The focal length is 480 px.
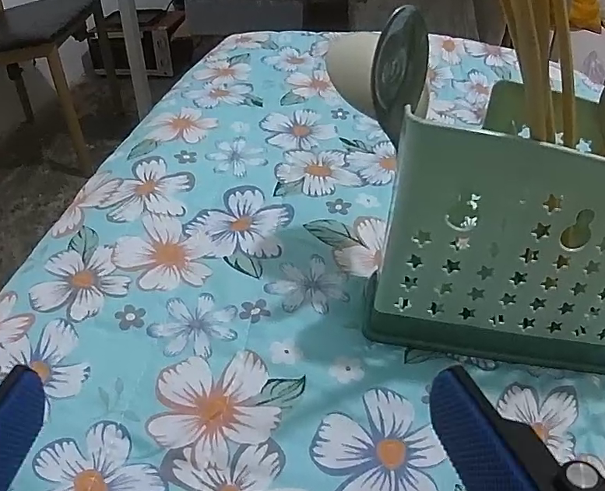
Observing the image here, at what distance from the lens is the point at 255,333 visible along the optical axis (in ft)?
0.874

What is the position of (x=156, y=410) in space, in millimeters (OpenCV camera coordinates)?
(-73, 86, 228)

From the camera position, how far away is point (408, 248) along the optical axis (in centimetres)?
22.5

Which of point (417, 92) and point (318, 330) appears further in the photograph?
point (318, 330)

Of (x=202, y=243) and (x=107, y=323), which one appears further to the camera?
(x=202, y=243)

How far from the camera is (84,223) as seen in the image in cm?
32.3

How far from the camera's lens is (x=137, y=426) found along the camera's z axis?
0.221m

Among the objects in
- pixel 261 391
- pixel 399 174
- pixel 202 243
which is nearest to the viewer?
pixel 399 174

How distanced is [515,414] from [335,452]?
0.102m

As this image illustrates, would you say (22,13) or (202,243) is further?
(22,13)

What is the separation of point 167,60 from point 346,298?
149.1 centimetres

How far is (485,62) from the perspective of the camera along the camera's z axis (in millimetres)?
519

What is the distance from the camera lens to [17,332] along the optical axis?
25.2cm

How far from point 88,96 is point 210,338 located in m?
1.522

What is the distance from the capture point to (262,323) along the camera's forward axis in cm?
27.2

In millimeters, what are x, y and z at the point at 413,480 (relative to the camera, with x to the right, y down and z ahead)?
(57, 112, 208)

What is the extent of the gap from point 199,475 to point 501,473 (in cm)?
16.7

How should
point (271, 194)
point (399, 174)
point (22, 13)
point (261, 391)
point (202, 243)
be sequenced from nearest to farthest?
1. point (399, 174)
2. point (261, 391)
3. point (202, 243)
4. point (271, 194)
5. point (22, 13)

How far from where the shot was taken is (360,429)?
0.742 ft

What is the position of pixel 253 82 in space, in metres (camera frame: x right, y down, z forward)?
(-0.049, -0.174, 0.488)

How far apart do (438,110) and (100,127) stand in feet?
3.899

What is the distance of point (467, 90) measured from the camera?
1.597ft

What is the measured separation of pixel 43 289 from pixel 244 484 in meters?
0.182
